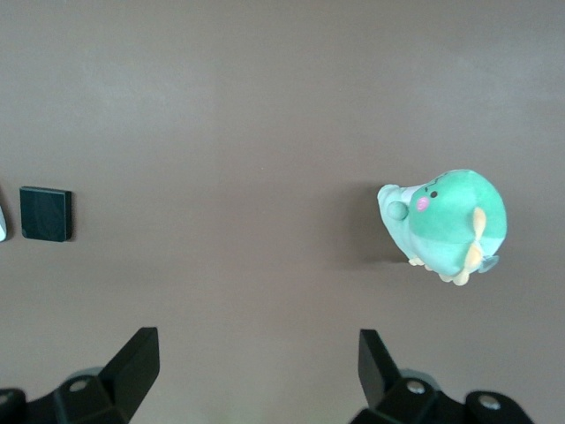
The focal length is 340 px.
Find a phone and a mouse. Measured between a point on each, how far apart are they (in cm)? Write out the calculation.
Phone: at (45, 212), depth ≈ 53.7 cm
Mouse: at (3, 223), depth ≈ 54.9 cm
Offset across the image ≈ 8.0 cm
Depth offset = 54.9 - 53.7 = 1.2 cm
Straight-line distance = √(offset across the image² + depth offset²) = √(8.0² + 1.2²) = 8.1 cm
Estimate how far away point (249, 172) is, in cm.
53.5
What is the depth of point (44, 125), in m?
0.527
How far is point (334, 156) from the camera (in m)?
0.528
